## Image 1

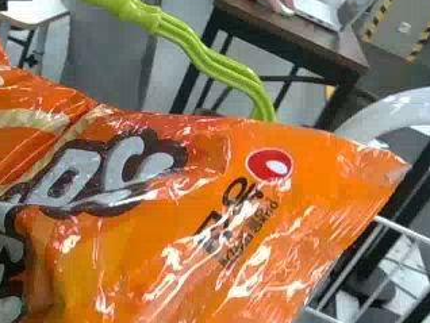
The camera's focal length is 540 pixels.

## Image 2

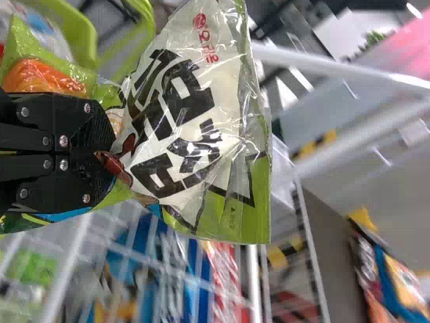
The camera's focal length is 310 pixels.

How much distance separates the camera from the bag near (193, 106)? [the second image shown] 15.1 cm.
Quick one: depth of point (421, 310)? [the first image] 191.4 cm.
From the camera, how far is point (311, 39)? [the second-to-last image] 117.4 cm.
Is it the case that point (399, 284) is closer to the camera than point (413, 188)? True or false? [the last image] True.
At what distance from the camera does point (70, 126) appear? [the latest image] 13.4 cm.
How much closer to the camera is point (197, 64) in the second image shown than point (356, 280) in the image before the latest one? 205.1 cm.
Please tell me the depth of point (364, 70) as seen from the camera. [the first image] 118.0 cm.
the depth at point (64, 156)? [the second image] 13.4 cm.
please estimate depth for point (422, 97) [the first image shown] 27.2 cm.
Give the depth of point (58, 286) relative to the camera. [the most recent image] 25.7 cm.
